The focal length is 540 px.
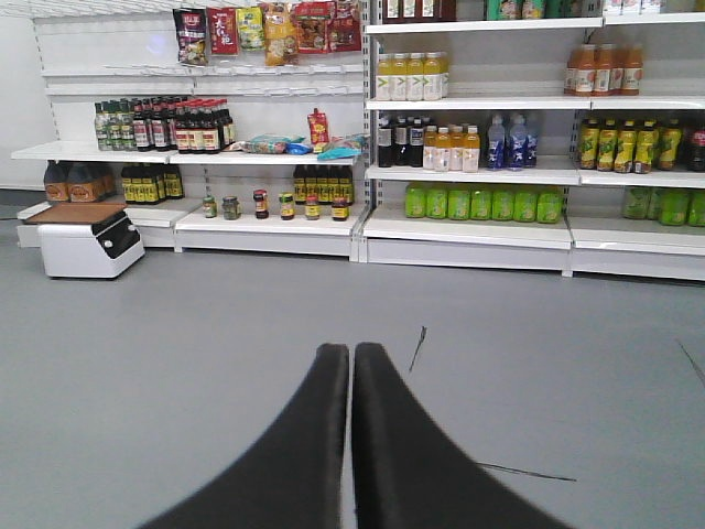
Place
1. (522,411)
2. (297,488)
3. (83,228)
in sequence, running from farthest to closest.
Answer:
(83,228)
(522,411)
(297,488)

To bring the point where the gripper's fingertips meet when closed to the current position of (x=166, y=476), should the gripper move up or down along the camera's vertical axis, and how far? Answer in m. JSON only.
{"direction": "down", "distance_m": 0.524}

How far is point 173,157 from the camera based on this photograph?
2600 millimetres

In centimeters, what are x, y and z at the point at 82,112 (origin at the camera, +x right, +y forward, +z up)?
(-146.9, 302.7, 75.1)

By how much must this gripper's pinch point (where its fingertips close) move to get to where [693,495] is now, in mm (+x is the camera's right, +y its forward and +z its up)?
(778, 1120, -526)

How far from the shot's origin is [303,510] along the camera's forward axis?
6.0 centimetres

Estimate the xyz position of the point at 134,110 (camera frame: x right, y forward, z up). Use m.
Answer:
(-1.049, 2.686, 0.678)

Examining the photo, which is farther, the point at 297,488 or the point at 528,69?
the point at 528,69

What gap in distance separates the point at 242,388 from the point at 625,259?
62.85 inches

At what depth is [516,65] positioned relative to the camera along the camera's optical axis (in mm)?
2411

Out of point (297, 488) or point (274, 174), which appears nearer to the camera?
point (297, 488)

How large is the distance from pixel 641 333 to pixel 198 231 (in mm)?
1928

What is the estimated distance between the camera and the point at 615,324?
76.61 inches

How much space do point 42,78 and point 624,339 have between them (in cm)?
312.3

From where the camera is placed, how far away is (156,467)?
137.1 cm

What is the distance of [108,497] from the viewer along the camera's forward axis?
1290 millimetres

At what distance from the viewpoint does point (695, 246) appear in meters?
2.168

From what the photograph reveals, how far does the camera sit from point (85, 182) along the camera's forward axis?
2.883 m

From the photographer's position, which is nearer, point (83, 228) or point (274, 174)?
point (83, 228)

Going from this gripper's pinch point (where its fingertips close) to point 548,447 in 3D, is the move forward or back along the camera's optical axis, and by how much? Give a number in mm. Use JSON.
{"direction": "forward", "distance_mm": 1274}

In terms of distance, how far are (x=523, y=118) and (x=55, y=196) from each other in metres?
2.400

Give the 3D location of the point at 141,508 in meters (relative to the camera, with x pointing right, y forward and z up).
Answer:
(-0.473, 1.256, -0.590)

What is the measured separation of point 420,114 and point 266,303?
1.116m

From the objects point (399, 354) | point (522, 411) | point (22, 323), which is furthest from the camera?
point (22, 323)

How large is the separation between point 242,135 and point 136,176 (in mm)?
601

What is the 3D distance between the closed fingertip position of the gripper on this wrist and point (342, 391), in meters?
0.027

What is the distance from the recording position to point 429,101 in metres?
2.253
